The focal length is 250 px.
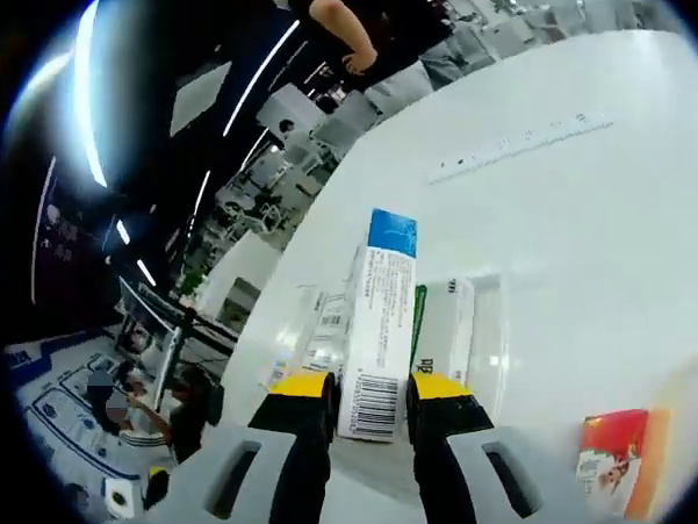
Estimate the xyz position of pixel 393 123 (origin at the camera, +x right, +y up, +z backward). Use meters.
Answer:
(0.149, 0.495, -0.768)

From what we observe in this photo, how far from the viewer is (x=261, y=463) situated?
0.046 metres

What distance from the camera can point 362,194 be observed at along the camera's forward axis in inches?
20.14

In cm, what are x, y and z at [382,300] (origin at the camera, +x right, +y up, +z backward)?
(1.6, -1.8, -11.4)

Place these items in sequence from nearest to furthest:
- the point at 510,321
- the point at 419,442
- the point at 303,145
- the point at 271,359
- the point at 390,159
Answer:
the point at 419,442
the point at 510,321
the point at 271,359
the point at 390,159
the point at 303,145

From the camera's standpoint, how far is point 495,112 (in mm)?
324

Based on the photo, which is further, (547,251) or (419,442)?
(547,251)

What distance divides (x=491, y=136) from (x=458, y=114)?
19.4 cm

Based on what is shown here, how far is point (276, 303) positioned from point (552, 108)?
614 mm

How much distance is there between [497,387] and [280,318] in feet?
1.250

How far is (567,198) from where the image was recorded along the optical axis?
0.152 meters

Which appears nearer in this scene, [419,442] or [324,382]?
[419,442]

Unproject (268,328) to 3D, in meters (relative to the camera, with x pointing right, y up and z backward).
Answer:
(-0.158, -0.128, -0.451)

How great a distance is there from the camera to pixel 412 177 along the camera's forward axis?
1.290 ft

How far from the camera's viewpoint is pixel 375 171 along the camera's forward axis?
1.802 ft

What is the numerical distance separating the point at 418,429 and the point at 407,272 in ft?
0.252

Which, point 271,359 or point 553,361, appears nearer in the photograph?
point 553,361

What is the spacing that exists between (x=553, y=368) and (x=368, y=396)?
11.9 centimetres

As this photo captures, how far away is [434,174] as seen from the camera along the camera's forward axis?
34.4 cm

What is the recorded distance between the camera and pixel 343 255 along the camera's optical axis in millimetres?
402

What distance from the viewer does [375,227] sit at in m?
0.135

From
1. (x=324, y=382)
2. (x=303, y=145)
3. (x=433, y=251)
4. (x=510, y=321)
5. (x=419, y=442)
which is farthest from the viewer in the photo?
(x=303, y=145)

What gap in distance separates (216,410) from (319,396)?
19.13 inches
